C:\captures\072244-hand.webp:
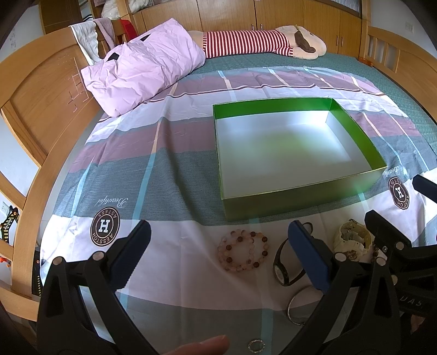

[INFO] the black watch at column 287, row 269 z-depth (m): 0.186
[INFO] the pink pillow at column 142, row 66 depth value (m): 0.474
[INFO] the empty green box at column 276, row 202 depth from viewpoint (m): 0.203
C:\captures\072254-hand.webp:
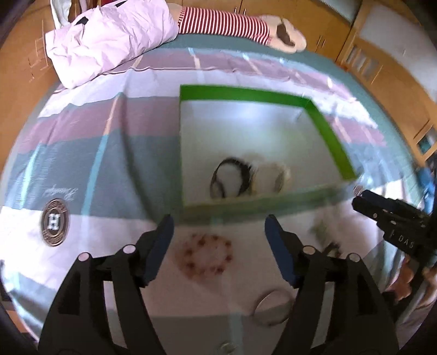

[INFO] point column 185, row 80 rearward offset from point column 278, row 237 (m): 0.294
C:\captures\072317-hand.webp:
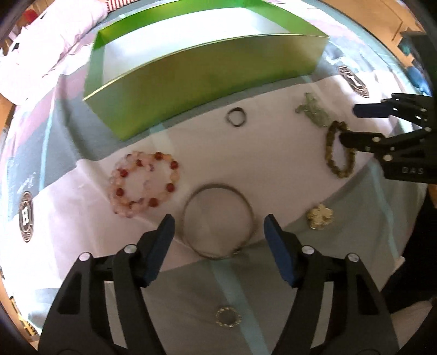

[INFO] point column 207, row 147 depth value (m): 0.152
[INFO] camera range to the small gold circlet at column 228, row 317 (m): 0.104
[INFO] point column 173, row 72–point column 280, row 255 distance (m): 0.144
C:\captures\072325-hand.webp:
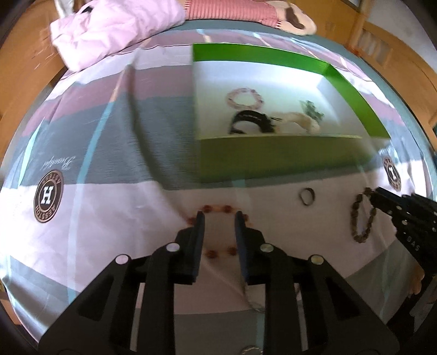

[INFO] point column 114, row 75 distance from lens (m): 0.280
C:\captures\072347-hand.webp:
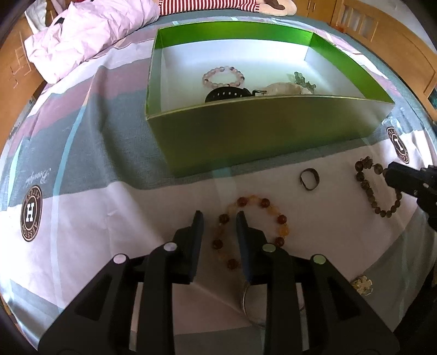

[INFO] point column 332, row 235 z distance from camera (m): 0.117
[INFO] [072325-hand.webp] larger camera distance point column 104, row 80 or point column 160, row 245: point column 104, row 80
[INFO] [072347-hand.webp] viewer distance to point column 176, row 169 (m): 0.128
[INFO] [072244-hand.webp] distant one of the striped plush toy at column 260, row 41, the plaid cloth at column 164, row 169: striped plush toy
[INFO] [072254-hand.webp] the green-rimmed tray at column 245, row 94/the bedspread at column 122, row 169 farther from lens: green-rimmed tray
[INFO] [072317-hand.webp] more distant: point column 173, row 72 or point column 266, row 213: point column 266, row 213
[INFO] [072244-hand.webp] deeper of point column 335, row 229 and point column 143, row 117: point column 143, row 117
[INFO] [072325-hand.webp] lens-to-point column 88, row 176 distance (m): 0.166
